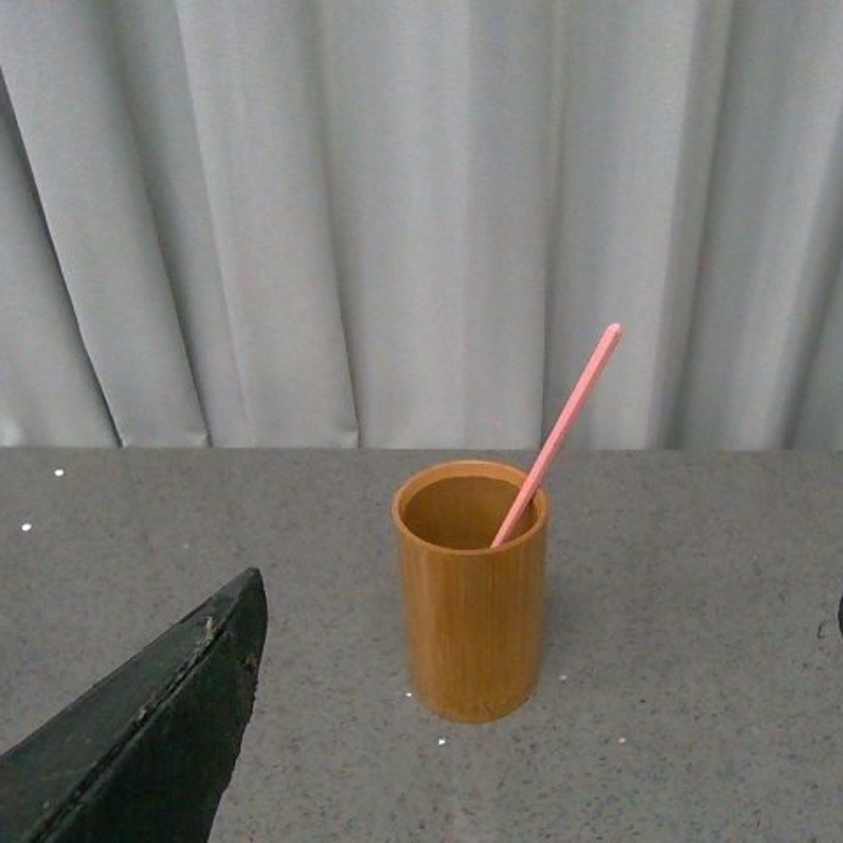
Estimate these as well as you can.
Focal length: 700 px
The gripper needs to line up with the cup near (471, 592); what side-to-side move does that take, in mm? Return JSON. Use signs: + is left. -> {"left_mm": 14}
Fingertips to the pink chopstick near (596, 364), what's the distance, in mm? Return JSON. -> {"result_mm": 271}
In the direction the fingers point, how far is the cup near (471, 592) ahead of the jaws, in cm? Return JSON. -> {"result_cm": 18.6}
